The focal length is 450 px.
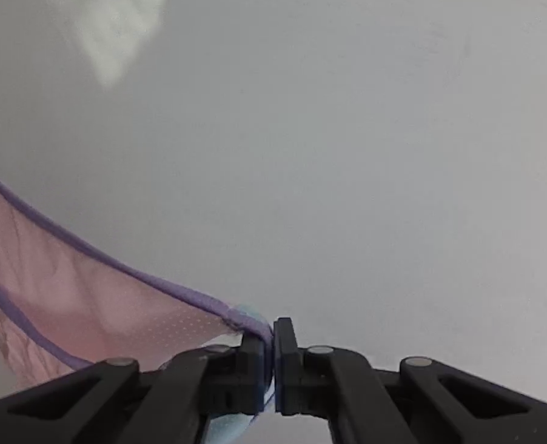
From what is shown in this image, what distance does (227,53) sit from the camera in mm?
731

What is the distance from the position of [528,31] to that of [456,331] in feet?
1.881

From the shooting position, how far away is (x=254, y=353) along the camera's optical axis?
0.355 ft

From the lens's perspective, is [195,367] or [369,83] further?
[369,83]

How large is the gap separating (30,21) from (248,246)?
670mm

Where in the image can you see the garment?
(56,274)

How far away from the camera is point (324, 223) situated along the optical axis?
669 millimetres

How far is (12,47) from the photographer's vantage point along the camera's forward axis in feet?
2.539

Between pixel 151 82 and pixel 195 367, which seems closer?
pixel 195 367

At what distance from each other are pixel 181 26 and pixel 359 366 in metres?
0.782

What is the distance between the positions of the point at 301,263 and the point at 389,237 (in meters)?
0.138

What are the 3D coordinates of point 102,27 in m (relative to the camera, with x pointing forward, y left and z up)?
(0.762, 0.325, 0.372)

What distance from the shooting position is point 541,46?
27.51 inches

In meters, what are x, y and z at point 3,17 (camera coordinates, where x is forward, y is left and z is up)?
(0.792, 0.595, 0.453)

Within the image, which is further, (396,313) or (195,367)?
(396,313)

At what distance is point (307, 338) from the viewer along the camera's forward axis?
641 millimetres

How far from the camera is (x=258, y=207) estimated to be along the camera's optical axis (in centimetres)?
68.1

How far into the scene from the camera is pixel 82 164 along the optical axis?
714mm
